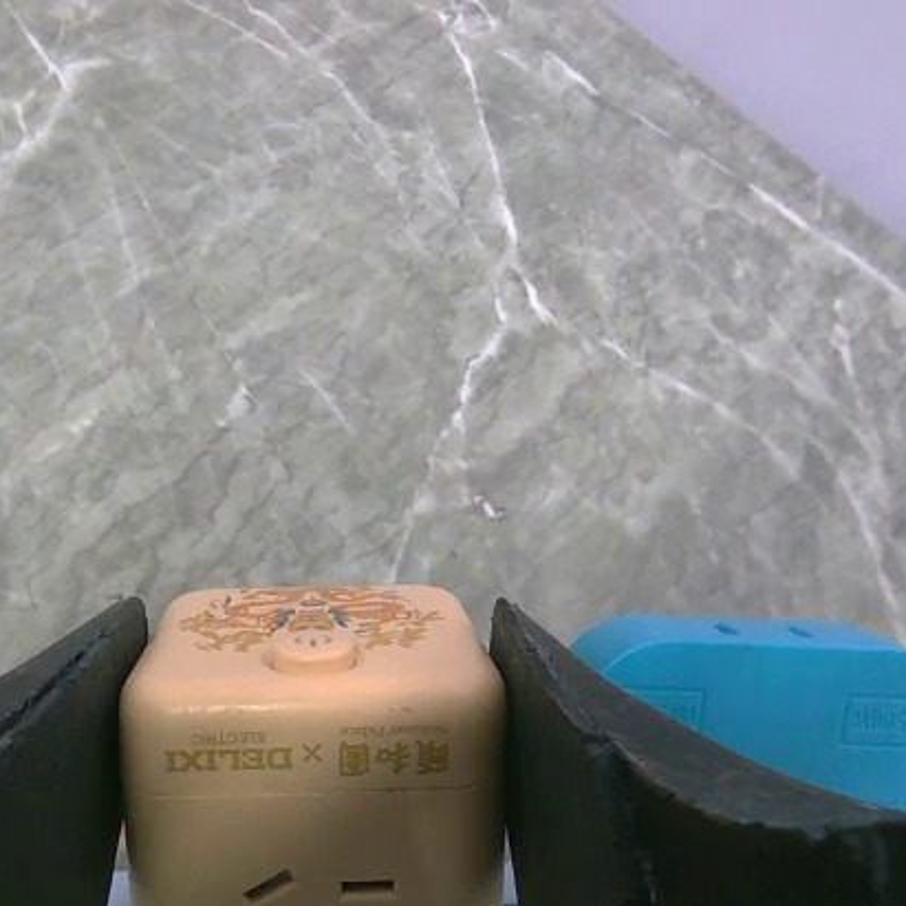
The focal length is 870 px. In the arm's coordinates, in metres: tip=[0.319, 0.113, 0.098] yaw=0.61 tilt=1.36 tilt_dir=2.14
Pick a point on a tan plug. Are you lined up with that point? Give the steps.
Tan plug: at (314, 728)
Spot straight below the gripper: (316, 631)
Offset right in the picture ≈ -0.004 m
Offset up in the picture ≈ -0.024 m
Picture right, in the arm's axes = (cos(yaw), sin(yaw)) = (cos(0.61), sin(0.61)) = (0.820, 0.573)
Picture up, in the arm's axes = (-sin(yaw), cos(yaw)) = (-0.573, 0.820)
Move = offset right × picture right + offset up × picture up = -0.004 × (0.820, 0.573) + (-0.024) × (-0.573, 0.820) = (0.010, -0.022) m
Target = tip + move = (0.319, 0.113) + (0.010, -0.022) = (0.329, 0.091) m
Distance to move = √(0.010² + (-0.022)²) = 0.024 m
Lined up (within 0.02 m)? 0.024 ≥ 0.02, so no
